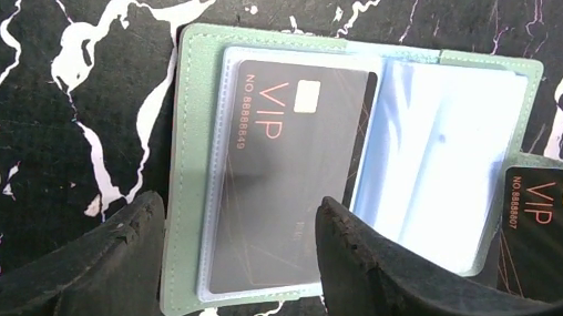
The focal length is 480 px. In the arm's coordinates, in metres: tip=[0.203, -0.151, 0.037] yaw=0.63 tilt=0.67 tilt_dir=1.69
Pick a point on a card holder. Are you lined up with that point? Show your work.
Card holder: at (389, 108)
Going straight down, the gripper lands at: (219, 186)
Offset right in the picture ≈ 0.064 m
Offset up in the picture ≈ 0.024 m
Picture right, in the arm's axes = (cos(yaw), sin(yaw)) = (cos(0.63), sin(0.63)) = (0.808, 0.589)
Picture up, in the arm's axes = (-sin(yaw), cos(yaw)) = (-0.589, 0.808)
Move = offset right * picture right + offset up * picture up = 0.064 * (0.808, 0.589) + 0.024 * (-0.589, 0.808) = (0.038, 0.057) m
New position = tip + move = (0.203, -0.151) + (0.038, 0.057) = (0.241, -0.094) m
Length of the move = sqrt(0.038^2 + 0.057^2) = 0.069 m
Lined up (within 0.02 m)? 0.069 >= 0.02, so no
